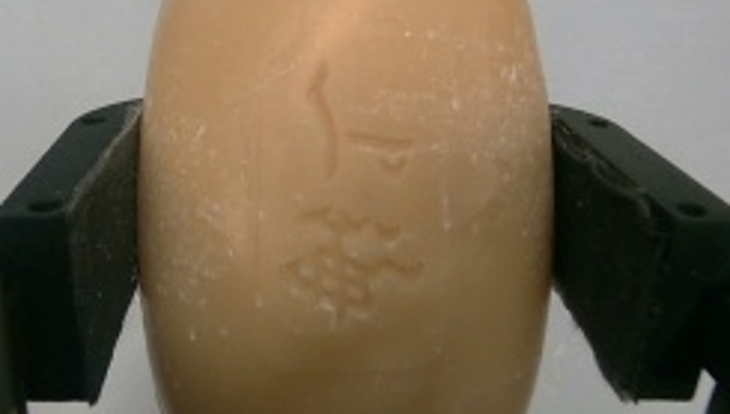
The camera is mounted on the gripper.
The soap bar near (344, 198) is at a depth of 7.8 cm.
The spot at (73, 326) is at a depth of 7.3 cm.
The spot at (90, 260) is at a depth of 7.6 cm.
The spot at (618, 239) is at a depth of 8.5 cm.
The spot at (186, 314) is at a depth of 8.1 cm.
The spot at (367, 46) is at a depth of 8.0 cm.
